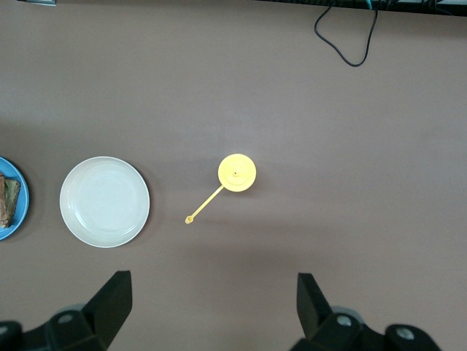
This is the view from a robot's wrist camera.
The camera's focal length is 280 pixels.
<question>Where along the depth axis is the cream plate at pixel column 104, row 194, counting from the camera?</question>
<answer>approximately 62.6cm</answer>
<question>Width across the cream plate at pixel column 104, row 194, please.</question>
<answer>approximately 19.5cm</answer>
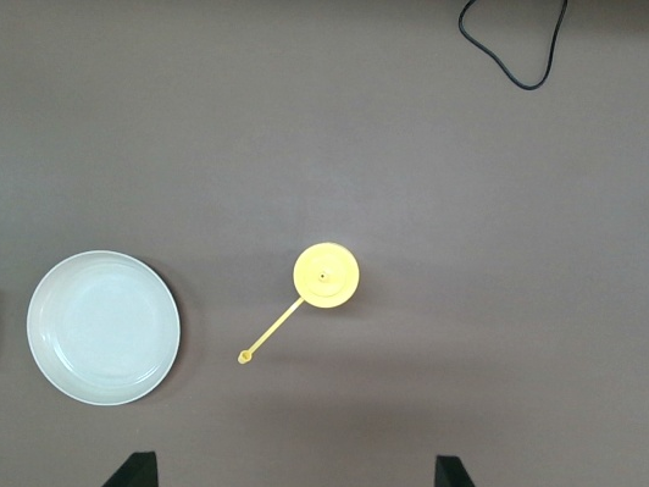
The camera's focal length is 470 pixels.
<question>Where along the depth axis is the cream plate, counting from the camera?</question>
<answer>approximately 61.5cm</answer>
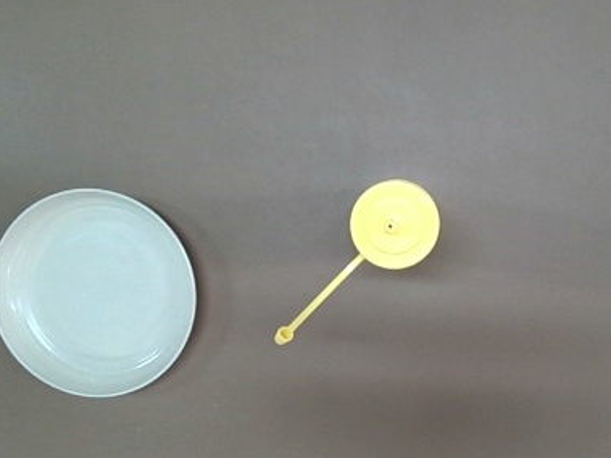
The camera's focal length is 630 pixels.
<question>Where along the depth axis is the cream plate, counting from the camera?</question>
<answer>approximately 60.2cm</answer>
